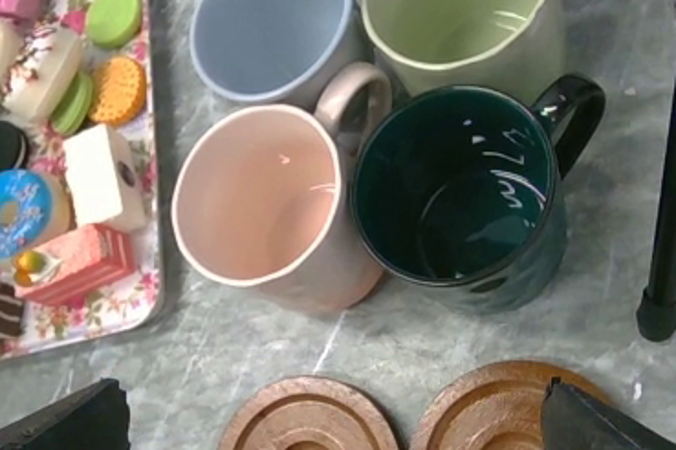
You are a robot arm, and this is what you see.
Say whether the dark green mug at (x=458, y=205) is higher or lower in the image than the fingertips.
higher

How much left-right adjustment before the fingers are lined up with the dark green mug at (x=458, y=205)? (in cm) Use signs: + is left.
-5.4

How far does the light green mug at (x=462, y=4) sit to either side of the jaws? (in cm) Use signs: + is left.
-5.5

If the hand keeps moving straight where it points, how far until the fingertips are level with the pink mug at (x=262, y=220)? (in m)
0.203

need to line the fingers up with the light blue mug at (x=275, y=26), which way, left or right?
left

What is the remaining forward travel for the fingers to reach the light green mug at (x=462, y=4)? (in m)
0.268

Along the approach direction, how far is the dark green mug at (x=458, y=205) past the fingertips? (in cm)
19.4

